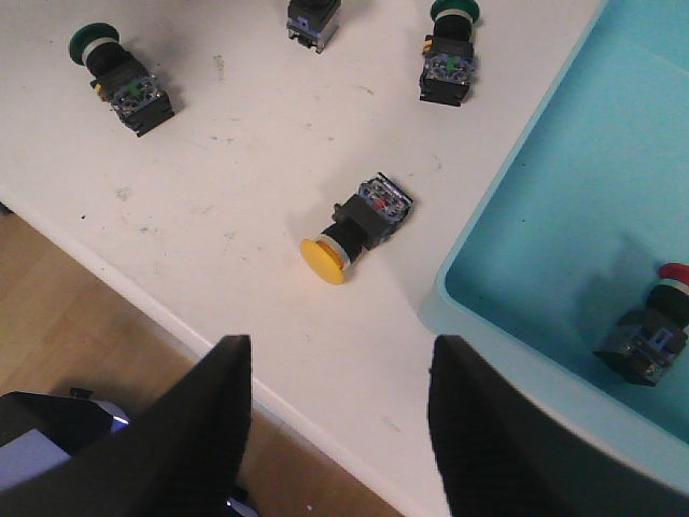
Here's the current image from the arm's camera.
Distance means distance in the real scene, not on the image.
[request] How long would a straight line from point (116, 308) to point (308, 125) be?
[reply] 83.7 centimeters.
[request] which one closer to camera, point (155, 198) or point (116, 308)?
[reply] Point (155, 198).
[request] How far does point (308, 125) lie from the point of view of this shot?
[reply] 40.1 centimeters.
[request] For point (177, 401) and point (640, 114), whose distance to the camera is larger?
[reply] Point (640, 114).
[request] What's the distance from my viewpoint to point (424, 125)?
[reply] 40.8 centimeters.
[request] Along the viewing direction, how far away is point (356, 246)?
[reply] 34.8 centimeters.
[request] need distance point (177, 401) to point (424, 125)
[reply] 35.6 centimeters.
